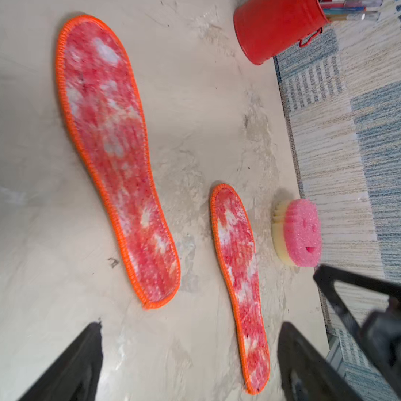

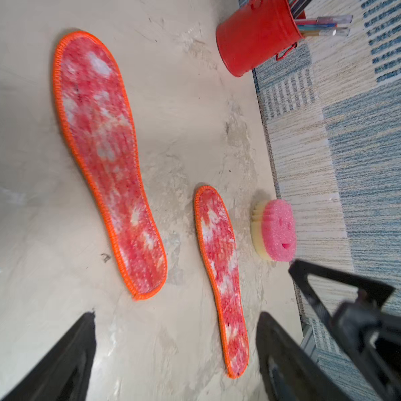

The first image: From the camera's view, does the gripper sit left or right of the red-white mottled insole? Right.
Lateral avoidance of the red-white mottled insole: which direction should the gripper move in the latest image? Right.
